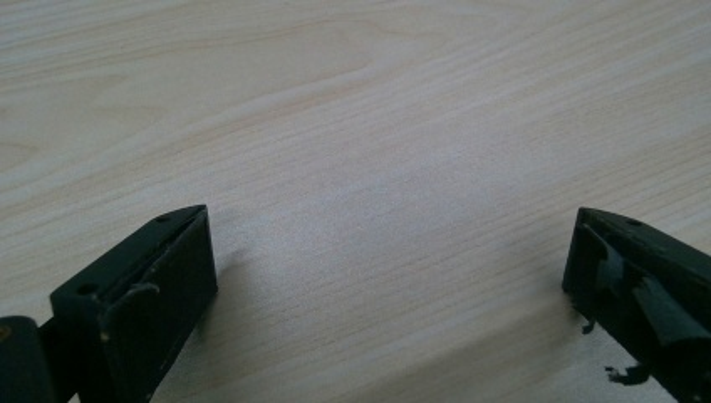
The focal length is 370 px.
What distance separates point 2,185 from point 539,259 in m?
0.19

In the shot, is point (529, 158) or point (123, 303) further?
point (529, 158)

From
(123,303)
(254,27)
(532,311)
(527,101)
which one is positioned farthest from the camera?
(254,27)

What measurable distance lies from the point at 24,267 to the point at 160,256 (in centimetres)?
8.4

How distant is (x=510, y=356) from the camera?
0.11m

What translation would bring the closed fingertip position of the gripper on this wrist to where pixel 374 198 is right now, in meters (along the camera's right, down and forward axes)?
(-0.003, -0.008, 0.015)

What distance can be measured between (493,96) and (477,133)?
1.9 centimetres

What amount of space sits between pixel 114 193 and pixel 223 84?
58 mm

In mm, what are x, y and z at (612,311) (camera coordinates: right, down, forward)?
(55, 24, 78)

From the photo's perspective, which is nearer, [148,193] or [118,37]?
[148,193]

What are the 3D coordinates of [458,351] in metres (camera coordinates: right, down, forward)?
(0.031, 0.045, 0.108)

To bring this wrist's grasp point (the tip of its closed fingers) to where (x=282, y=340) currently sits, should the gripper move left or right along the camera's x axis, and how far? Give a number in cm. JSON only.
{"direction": "left", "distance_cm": 3.2}

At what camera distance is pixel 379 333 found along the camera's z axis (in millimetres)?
110

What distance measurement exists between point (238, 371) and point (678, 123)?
0.18 m

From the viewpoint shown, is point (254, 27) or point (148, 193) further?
point (254, 27)

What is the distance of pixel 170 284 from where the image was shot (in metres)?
0.07

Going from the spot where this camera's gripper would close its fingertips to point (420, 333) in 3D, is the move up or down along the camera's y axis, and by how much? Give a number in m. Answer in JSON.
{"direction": "down", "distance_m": 0.032}

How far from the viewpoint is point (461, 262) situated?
0.12m

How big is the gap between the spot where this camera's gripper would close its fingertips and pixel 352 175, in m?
0.03

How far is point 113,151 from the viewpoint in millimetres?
136

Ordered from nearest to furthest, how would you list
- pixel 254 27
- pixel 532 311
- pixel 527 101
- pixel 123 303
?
pixel 123 303, pixel 532 311, pixel 527 101, pixel 254 27

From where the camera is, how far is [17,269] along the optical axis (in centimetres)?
12.0

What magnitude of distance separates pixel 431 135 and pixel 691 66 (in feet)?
0.36

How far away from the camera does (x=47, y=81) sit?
150 mm

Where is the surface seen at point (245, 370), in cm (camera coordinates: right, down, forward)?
(-3.3, 5.0, 10.7)

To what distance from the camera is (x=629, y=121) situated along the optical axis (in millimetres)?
136

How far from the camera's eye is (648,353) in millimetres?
70
